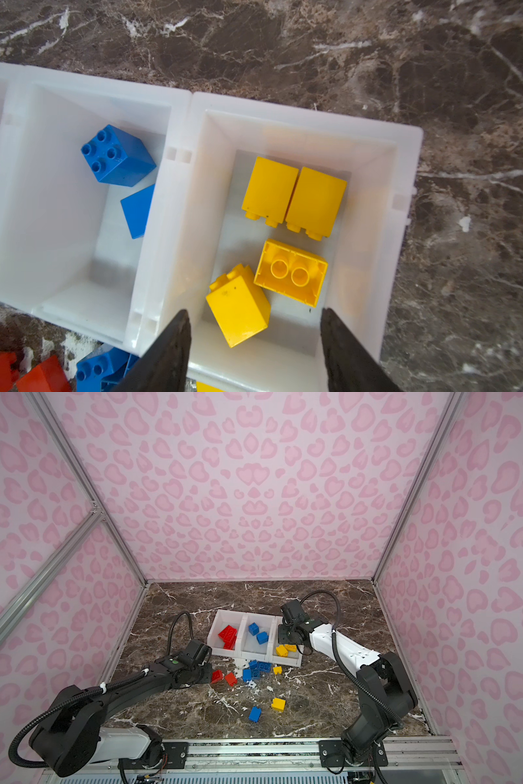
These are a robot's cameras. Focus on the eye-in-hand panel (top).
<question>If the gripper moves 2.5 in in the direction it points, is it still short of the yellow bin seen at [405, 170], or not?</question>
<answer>No</answer>
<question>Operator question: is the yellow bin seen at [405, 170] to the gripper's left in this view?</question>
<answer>No</answer>
